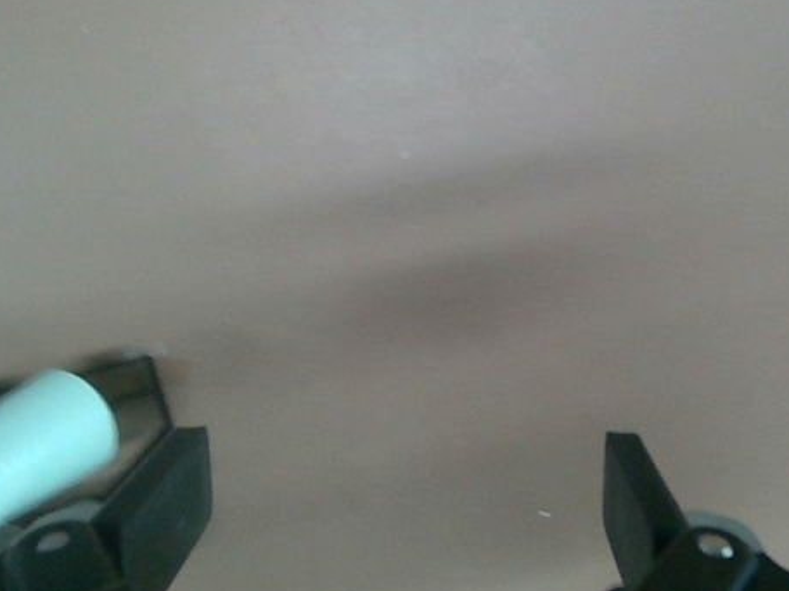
The sage-green cup at column 19, row 451 — how much sideways and how much up or down to line up in cm? Roughly is fine. Just the number. Positive means left and down. Answer: [25, 11]
how much further forward from fingertips to the sage-green cup at column 19, row 451
Report lengths in cm. Roughly is fine. Just the number. Answer: 22
